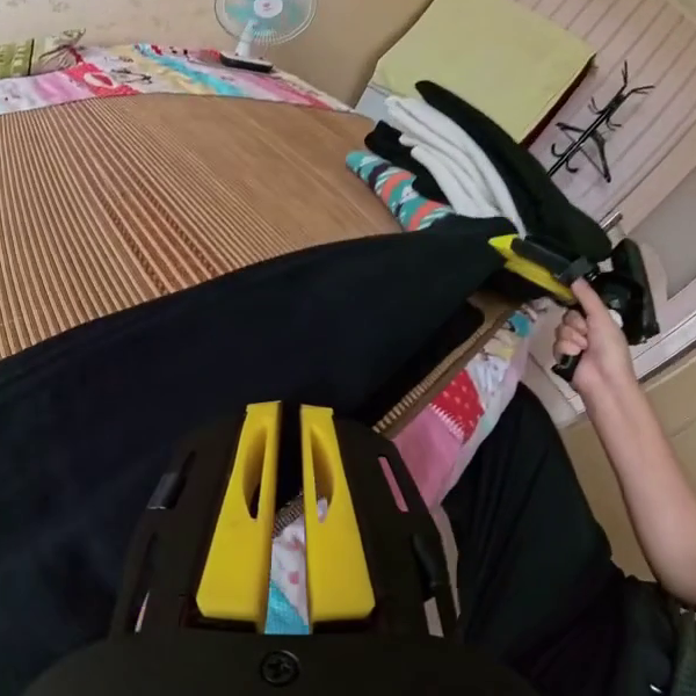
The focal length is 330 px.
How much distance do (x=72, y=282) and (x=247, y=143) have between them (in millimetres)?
503

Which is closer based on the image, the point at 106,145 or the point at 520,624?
the point at 520,624

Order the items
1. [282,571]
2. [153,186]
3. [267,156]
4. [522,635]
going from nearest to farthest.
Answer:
[282,571], [522,635], [153,186], [267,156]

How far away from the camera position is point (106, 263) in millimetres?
280

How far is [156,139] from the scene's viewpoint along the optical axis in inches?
18.56

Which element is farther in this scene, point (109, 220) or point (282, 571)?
point (109, 220)

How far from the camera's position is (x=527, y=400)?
1.764 ft

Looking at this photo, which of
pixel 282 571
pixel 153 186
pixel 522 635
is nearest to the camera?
pixel 282 571

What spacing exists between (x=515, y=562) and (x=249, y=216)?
1.978 feet

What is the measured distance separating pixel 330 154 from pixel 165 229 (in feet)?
1.801

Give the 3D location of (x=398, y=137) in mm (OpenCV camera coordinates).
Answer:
(130, -491, 694)

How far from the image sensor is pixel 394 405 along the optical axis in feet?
1.082

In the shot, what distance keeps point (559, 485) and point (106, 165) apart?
832 mm

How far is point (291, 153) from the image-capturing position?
0.653 m

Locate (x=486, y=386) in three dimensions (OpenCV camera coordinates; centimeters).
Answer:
(20.6, 5.1, 46.7)

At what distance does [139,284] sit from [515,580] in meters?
0.579

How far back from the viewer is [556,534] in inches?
14.38

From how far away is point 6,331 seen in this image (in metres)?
0.189

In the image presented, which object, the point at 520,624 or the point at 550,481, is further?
the point at 550,481

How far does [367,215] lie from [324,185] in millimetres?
103

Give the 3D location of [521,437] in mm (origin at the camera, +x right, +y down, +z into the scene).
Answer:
(286, 132, 485)

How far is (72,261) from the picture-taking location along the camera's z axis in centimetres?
26.1

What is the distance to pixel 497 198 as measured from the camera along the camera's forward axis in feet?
1.682
